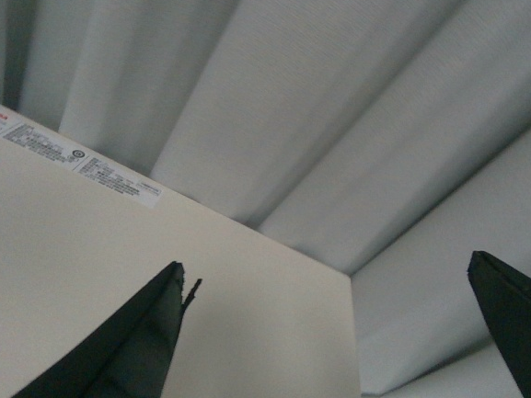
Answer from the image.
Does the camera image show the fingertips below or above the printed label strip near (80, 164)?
The fingertips appear below the printed label strip near (80, 164) in the camera image.

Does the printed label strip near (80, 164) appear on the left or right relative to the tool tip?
The printed label strip near (80, 164)? left.

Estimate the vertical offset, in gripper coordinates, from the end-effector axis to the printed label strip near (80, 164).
You'd move 0.054 m down.

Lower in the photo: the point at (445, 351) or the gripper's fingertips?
The point at (445, 351) is lower in the photo.

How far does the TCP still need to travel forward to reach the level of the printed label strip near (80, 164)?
Around 0.163 m to go.

